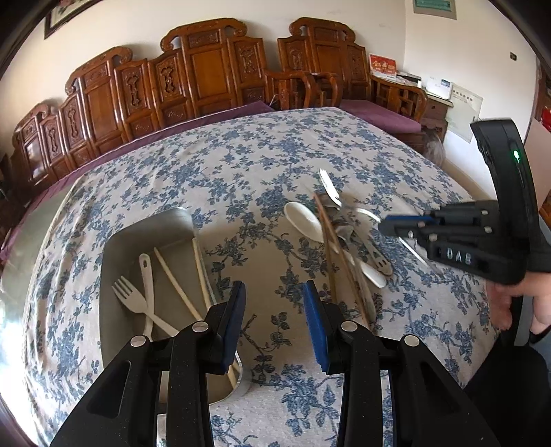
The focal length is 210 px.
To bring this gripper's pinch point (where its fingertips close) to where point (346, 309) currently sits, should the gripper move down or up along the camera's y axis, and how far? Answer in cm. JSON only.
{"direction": "down", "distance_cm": 4.2}

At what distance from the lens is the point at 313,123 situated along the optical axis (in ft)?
1.79

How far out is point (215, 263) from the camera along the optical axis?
0.795 feet

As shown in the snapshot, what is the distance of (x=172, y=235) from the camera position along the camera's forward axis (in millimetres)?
251

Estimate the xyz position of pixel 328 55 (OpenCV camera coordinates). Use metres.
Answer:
(0.366, -1.228, 1.033)

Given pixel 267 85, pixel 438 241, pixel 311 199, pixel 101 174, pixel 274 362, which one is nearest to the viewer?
pixel 438 241

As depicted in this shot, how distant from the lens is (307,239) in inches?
10.26

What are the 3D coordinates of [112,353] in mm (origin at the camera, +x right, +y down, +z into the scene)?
(-147, 108, 125)

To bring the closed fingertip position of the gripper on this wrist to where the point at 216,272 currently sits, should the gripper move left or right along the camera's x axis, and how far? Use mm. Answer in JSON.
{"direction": "left", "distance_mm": 68}

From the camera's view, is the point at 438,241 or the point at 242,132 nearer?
the point at 438,241

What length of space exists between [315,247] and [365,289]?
0.08m

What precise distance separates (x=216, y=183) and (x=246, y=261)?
0.17 metres

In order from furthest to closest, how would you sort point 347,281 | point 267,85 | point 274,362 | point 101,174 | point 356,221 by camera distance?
point 267,85 > point 101,174 > point 356,221 > point 347,281 > point 274,362

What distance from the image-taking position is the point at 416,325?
0.17 meters

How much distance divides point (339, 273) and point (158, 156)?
50.3cm

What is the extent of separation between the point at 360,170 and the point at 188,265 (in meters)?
0.34

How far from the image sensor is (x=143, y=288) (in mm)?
214

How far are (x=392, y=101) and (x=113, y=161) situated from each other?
5.179 ft

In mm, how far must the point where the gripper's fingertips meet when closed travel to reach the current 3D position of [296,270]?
105

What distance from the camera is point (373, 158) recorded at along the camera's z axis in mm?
401

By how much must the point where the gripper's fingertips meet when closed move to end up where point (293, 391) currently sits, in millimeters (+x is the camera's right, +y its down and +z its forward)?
(16, 102, 16)

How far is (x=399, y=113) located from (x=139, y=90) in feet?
5.39

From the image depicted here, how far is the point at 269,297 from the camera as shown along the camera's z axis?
0.694ft

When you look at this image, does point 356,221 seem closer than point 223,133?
Yes

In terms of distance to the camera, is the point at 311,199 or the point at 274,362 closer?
the point at 274,362

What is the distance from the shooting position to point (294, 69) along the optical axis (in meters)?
1.06

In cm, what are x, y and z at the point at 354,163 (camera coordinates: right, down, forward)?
(15.6, -13.9, 38.3)
